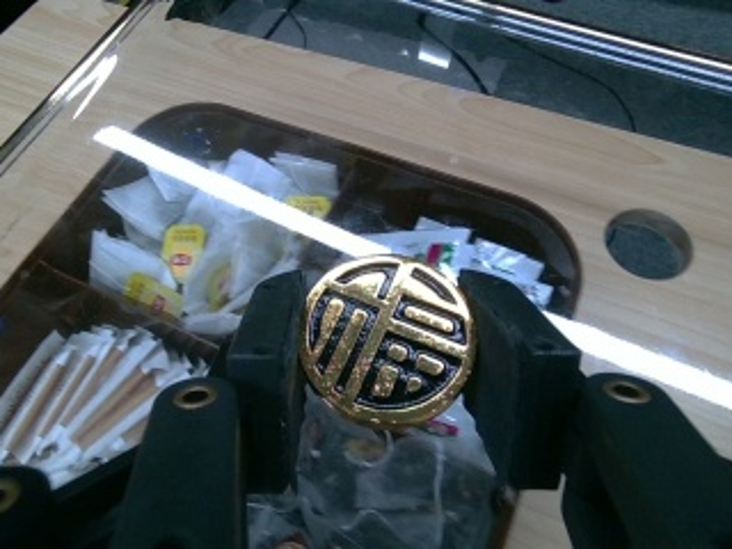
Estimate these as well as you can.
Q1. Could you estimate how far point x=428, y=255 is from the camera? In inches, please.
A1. 10.2 in

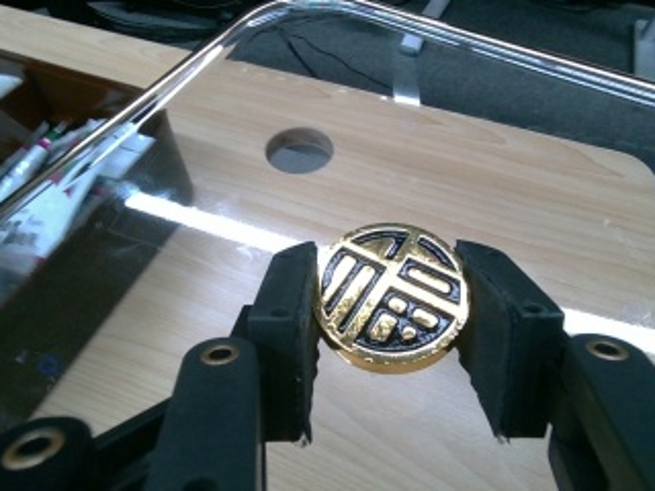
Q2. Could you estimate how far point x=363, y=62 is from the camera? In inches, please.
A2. 59.7 in

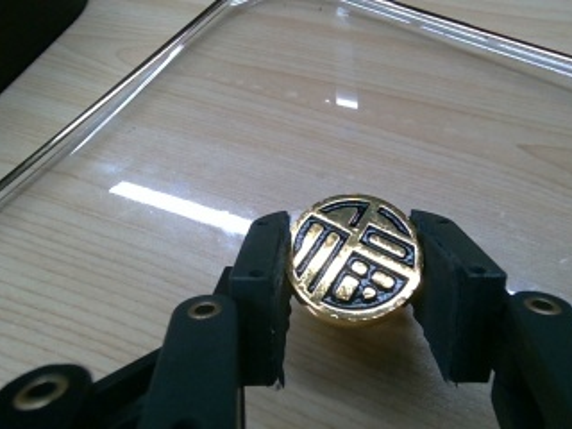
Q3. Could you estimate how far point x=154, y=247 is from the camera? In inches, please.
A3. 5.3 in

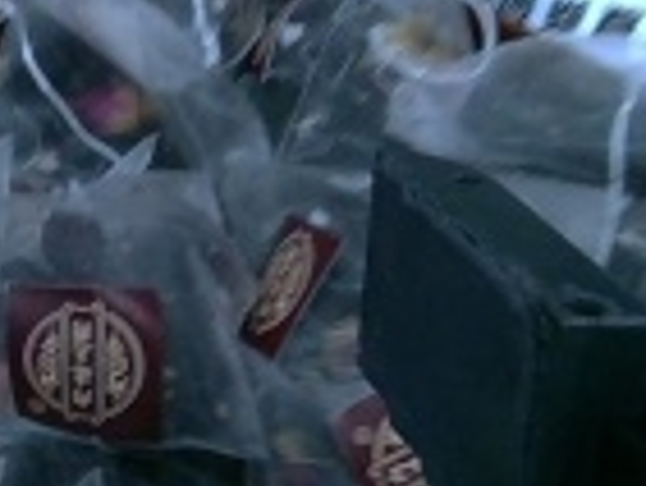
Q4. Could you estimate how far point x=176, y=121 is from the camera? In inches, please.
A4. 6.6 in

